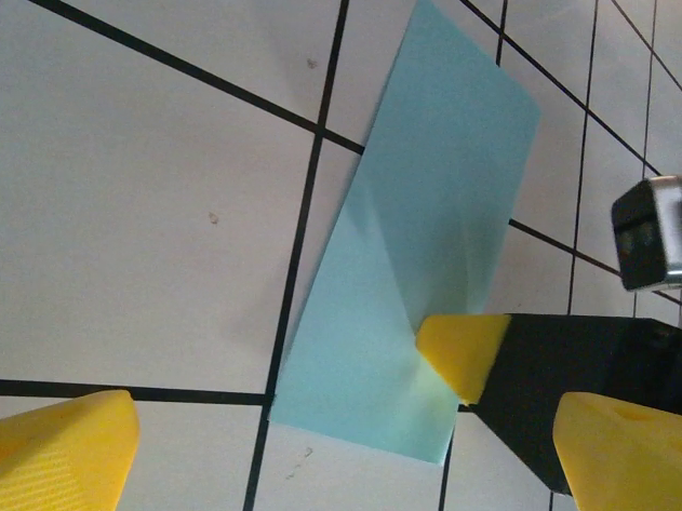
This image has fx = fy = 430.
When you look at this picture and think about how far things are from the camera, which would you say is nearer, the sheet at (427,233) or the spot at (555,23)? The sheet at (427,233) is nearer the lens.
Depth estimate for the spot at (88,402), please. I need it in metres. Around 0.083 metres.
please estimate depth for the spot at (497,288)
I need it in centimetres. 22.6 centimetres.
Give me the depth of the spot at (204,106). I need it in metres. The camera is 0.137 metres from the spot at (204,106).
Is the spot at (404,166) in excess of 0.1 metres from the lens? Yes
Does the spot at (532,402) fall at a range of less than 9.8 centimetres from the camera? No
